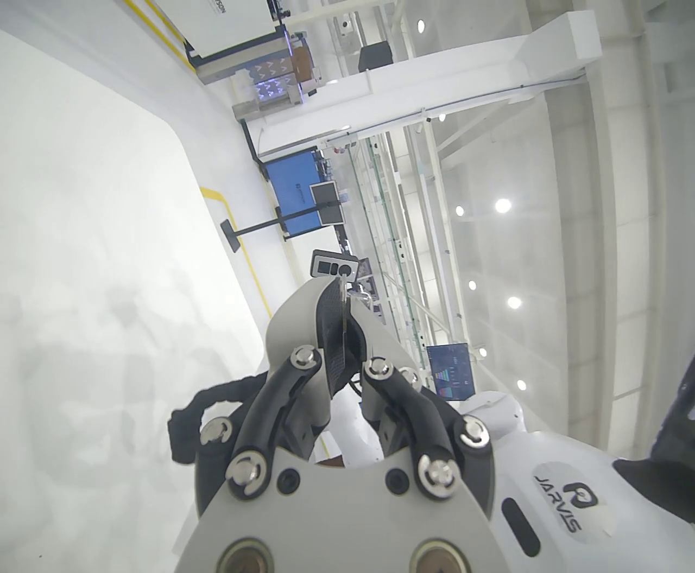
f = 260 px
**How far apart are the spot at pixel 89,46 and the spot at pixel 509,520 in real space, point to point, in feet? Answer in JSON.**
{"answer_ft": 9}

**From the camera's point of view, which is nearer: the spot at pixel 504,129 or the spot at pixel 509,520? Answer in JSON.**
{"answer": "spot at pixel 509,520"}

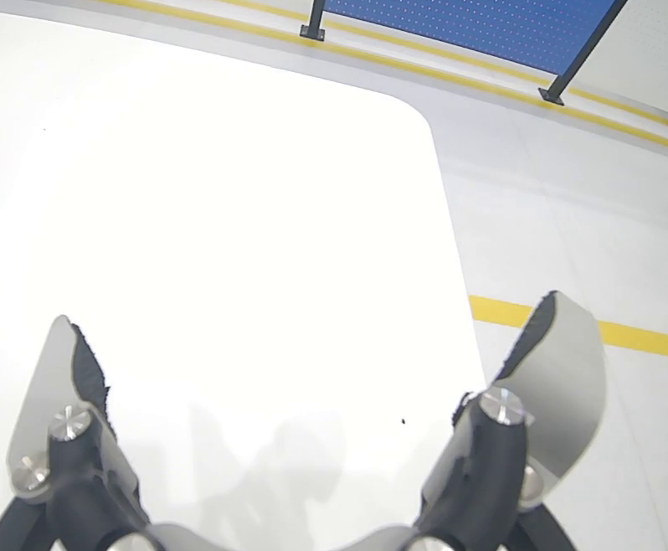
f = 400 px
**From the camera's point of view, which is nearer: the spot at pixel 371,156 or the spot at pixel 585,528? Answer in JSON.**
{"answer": "spot at pixel 371,156"}

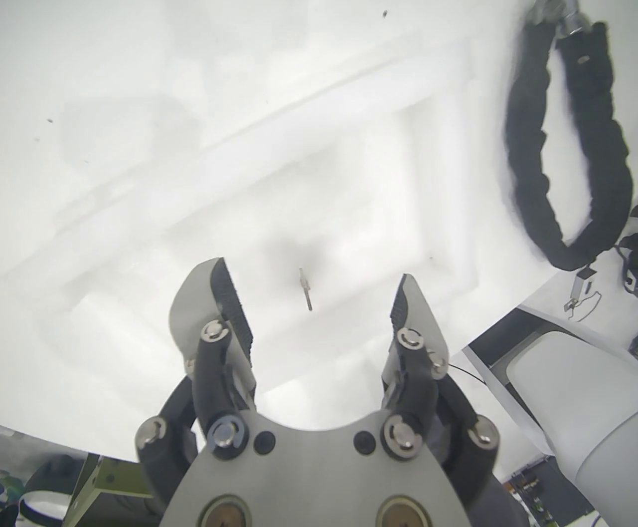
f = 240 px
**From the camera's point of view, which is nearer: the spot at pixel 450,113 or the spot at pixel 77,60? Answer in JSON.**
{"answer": "spot at pixel 77,60"}

